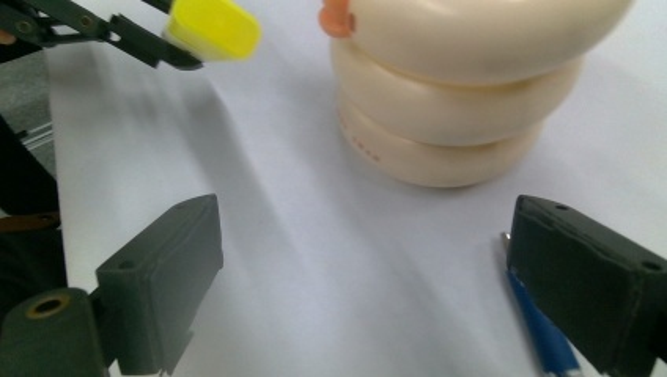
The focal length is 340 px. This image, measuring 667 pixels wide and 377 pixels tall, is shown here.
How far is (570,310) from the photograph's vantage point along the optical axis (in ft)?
0.25

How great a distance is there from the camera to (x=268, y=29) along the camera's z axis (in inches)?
9.58

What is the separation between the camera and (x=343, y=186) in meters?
0.17

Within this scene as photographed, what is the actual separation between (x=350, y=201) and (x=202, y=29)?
0.318 ft

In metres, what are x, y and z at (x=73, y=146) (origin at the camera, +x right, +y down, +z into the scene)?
(-0.154, -0.024, 0.201)

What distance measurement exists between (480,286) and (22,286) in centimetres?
30.3

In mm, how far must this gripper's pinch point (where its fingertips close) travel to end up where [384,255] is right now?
50

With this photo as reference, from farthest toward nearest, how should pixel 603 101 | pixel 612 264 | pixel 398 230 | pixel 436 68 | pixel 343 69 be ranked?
pixel 603 101
pixel 398 230
pixel 343 69
pixel 436 68
pixel 612 264

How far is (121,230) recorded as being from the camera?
0.17 meters

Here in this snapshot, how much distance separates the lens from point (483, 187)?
0.548 feet

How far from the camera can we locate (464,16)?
94mm

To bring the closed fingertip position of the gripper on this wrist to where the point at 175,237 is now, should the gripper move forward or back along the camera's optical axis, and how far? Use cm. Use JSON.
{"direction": "back", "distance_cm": 5.3}

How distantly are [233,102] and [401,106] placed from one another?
123mm

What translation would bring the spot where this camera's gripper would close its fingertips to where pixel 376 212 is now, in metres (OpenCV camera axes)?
(0.012, 0.005, 0.052)

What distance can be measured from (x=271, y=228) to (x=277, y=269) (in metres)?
0.02

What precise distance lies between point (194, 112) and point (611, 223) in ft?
0.74

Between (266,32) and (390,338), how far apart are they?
0.697 feet

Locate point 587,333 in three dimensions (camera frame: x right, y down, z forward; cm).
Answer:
(5.4, 3.1, 7.2)

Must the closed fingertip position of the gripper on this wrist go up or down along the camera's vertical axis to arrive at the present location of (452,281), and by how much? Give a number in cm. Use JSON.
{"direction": "down", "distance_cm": 3.4}

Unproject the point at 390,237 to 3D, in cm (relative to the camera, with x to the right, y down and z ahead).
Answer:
(2.7, 2.3, 15.8)

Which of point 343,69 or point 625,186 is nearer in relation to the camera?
point 343,69

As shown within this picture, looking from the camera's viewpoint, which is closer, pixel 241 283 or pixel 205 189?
pixel 241 283

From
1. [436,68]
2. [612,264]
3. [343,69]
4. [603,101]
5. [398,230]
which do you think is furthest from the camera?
[603,101]

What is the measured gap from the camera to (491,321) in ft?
0.45

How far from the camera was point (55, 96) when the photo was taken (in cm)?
22.6

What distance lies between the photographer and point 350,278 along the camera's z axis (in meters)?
0.15

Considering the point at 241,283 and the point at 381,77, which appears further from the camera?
the point at 241,283
